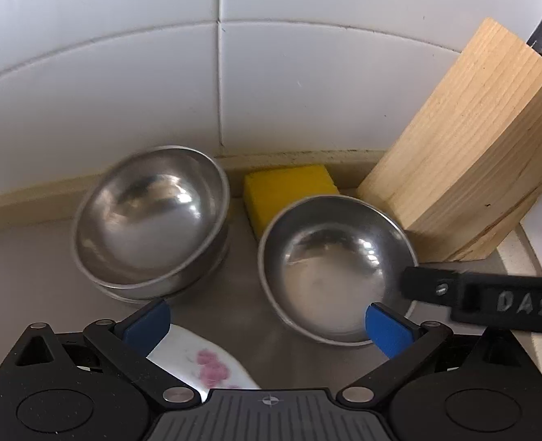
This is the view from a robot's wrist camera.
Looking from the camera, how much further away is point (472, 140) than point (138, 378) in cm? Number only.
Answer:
7.5
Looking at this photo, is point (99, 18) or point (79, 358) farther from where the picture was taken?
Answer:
point (99, 18)
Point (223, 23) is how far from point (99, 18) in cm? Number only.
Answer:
7.6
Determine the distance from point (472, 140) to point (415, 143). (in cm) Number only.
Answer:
5.1
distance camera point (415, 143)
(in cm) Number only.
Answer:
18.4
